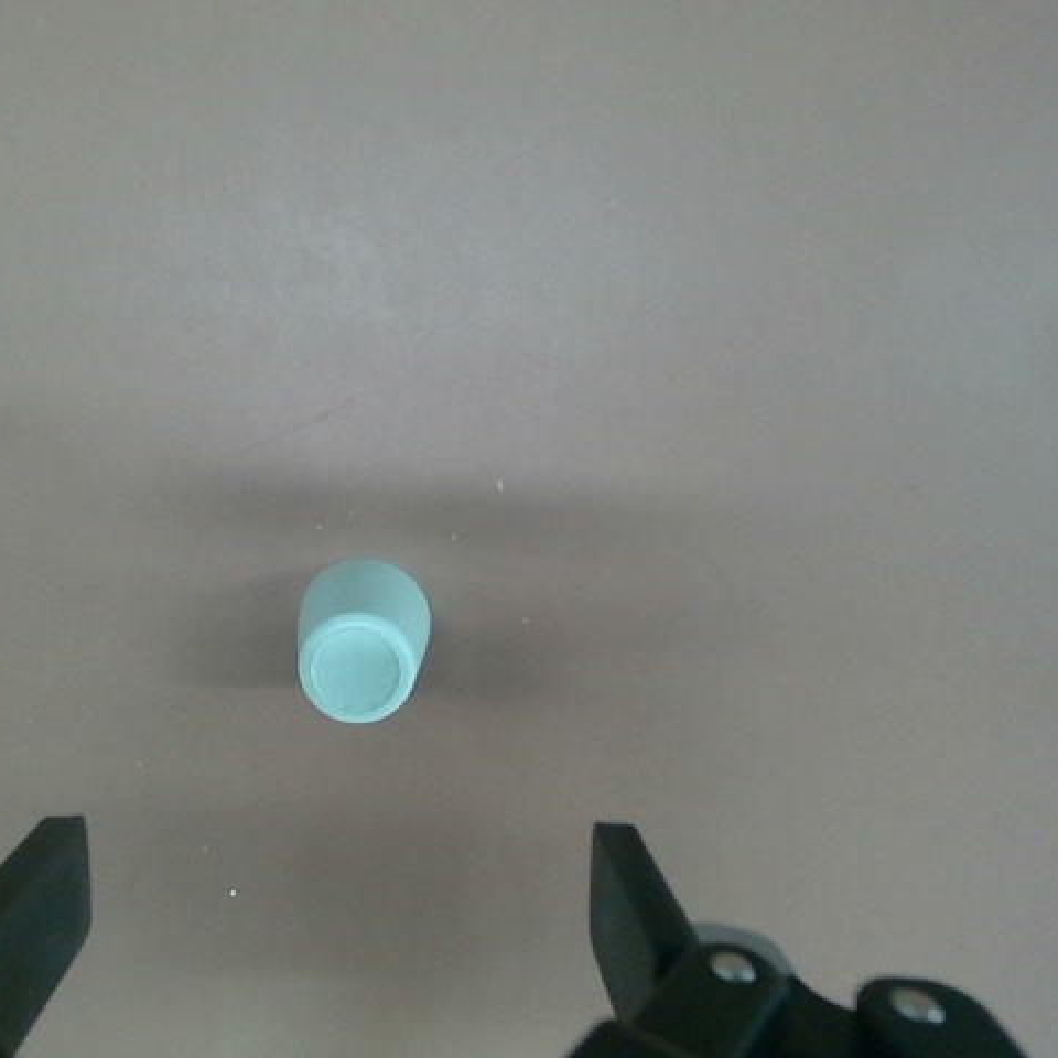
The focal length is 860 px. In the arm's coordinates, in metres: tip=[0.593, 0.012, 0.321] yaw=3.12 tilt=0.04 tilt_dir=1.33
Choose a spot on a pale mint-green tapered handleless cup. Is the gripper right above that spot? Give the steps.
Pale mint-green tapered handleless cup: pixel (366, 622)
Where the gripper would land: (384, 550)
Gap right in the picture ~ -0.008 m
Gap up in the picture ~ -0.020 m
Picture right, in the arm's axes = (cos(yaw), sin(yaw)) = (cos(3.12), sin(3.12)) = (-1.000, 0.022)
Picture up, in the arm's axes = (-sin(yaw), cos(yaw)) = (-0.022, -1.000)
Move = gap right * picture right + gap up * picture up = -0.008 * (-1.000, 0.022) + (-0.020) * (-0.022, -1.000) = (0.008, 0.020) m
New position = tip + move = (0.593, 0.012) + (0.008, 0.020) = (0.601, 0.032) m
Length of the move = sqrt(0.008**2 + 0.020**2) = 0.022 m
Lined up (within 0.02 m)? 0.022 >= 0.02, so no
